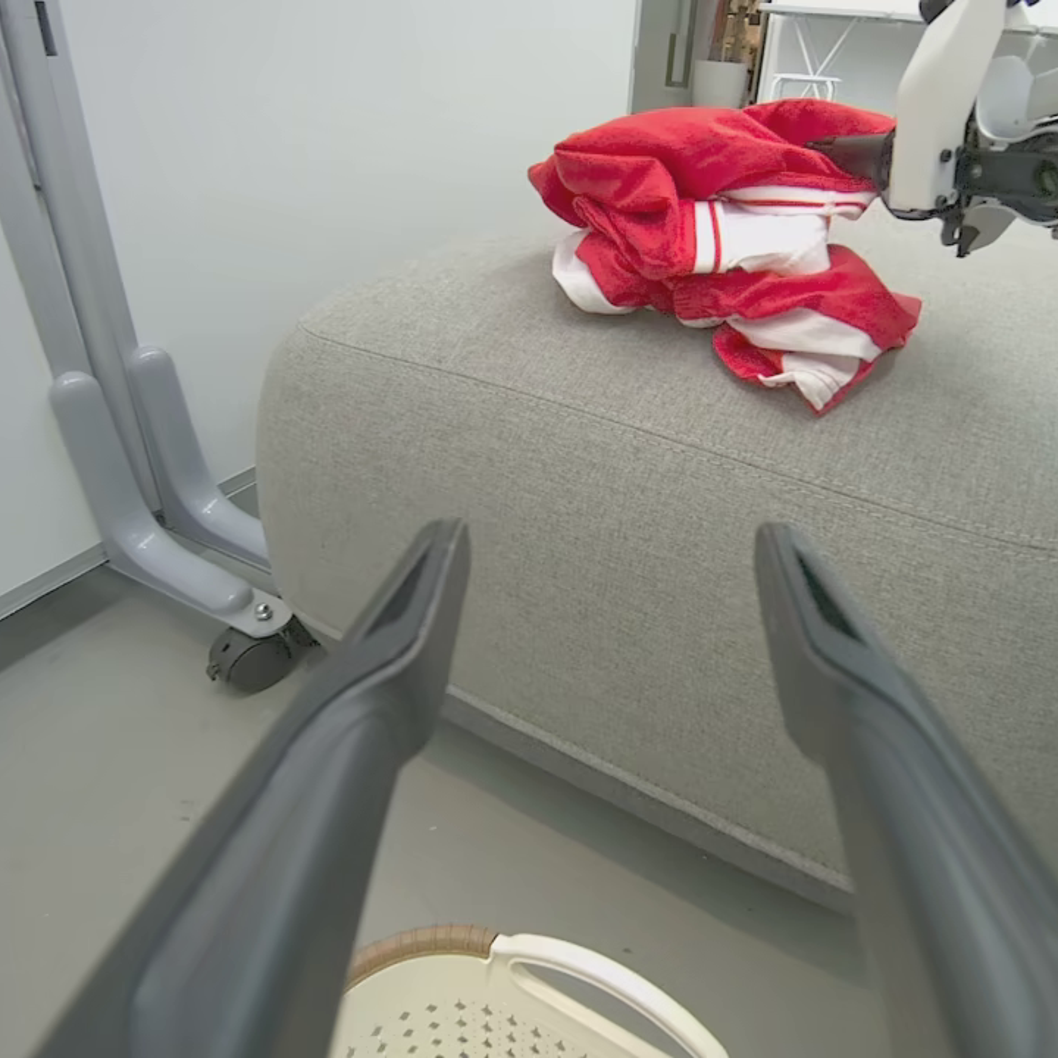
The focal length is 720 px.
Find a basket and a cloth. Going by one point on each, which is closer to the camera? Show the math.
Basket: pixel (448, 997), depth ≈ 32.6 cm
Cloth: pixel (697, 193), depth ≈ 38.1 cm
Depths: 32.6 < 38.1
Closer: basket
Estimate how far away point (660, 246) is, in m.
0.371
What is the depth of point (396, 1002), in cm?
31.8
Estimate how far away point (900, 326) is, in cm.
35.5
